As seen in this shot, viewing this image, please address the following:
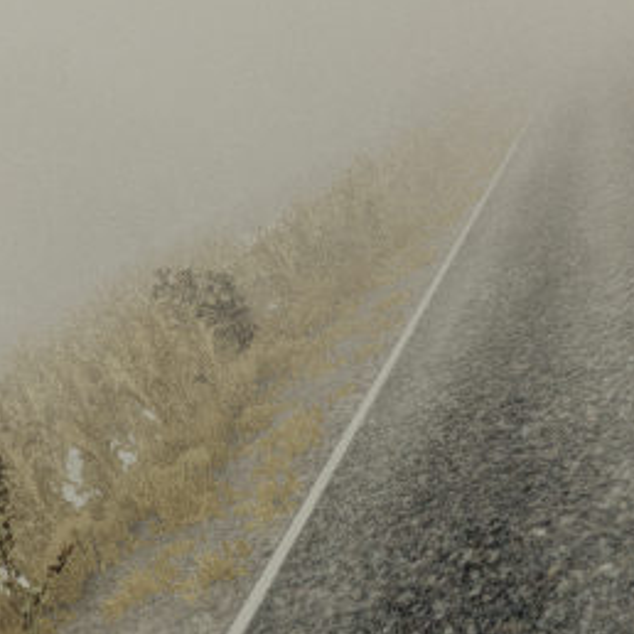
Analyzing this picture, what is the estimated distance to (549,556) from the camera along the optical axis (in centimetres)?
471

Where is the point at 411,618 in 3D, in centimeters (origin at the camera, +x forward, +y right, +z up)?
(478, 51, -168)

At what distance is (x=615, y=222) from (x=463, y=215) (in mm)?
7089

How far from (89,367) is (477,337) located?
7.26m

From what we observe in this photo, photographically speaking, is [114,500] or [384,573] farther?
[114,500]

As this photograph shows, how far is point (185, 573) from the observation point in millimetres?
7113

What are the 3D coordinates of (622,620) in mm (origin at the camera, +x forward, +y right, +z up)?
(4021, 1409, -1391)

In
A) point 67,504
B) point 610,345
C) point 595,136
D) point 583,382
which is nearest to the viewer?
point 583,382

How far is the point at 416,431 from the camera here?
7237mm

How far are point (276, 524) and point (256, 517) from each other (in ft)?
1.26

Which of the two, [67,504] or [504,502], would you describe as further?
[67,504]

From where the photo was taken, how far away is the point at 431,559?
17.2ft

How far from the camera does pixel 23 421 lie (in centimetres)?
1214

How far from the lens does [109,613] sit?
22.6 feet

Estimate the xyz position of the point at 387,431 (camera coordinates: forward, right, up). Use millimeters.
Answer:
(7587, 615, -1020)

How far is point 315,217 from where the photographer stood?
16941 millimetres

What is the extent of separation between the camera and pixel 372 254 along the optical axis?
16.7m

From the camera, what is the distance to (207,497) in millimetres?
8148

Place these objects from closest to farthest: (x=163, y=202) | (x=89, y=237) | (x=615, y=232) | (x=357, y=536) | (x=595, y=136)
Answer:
(x=357, y=536), (x=615, y=232), (x=595, y=136), (x=89, y=237), (x=163, y=202)

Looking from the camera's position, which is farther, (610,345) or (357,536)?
(610,345)
